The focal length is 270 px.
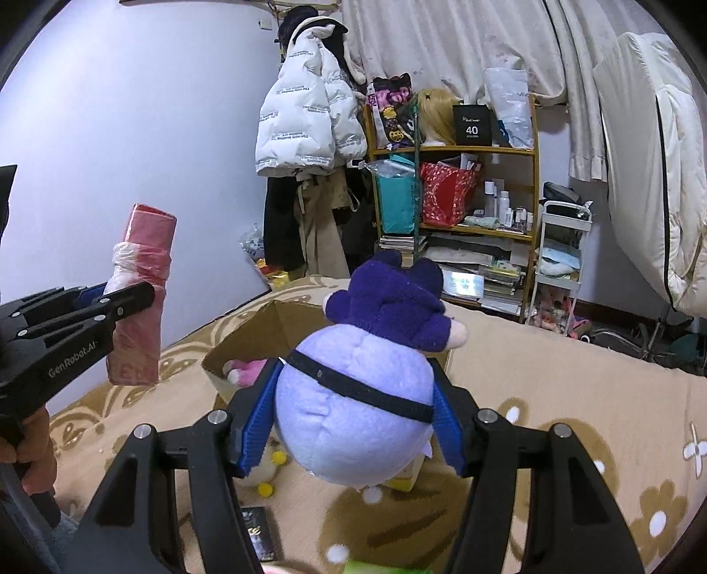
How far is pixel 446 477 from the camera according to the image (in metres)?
0.226

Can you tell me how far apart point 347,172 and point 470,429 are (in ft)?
4.271

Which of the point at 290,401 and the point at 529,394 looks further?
the point at 529,394

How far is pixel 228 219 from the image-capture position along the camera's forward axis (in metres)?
1.224

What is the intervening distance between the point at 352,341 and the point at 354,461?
1.73 inches

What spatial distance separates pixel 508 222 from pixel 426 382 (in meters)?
1.080

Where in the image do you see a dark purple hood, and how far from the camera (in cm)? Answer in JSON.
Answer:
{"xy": [390, 298], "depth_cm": 11.0}

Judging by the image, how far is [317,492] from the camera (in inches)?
9.13

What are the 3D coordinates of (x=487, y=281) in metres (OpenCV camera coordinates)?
(0.571, -0.048, 1.054)

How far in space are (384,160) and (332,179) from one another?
10.44 inches

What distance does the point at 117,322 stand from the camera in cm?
13.2

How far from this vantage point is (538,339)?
0.389 metres

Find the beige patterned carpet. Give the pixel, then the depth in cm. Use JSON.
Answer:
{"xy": [553, 398], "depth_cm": 27.7}

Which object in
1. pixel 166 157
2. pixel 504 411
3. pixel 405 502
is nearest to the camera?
pixel 405 502

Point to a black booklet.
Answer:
[261, 530]

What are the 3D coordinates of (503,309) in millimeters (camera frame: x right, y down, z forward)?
(629, 66, 1012)

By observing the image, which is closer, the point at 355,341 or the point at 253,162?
the point at 355,341

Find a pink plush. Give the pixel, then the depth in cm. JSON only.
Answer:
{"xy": [245, 369], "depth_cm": 27.0}

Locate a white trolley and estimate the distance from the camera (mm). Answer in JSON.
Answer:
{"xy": [559, 261], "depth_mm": 791}

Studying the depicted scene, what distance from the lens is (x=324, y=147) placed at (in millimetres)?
877

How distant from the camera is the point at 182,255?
1.091 meters

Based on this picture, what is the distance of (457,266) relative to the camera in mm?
1102
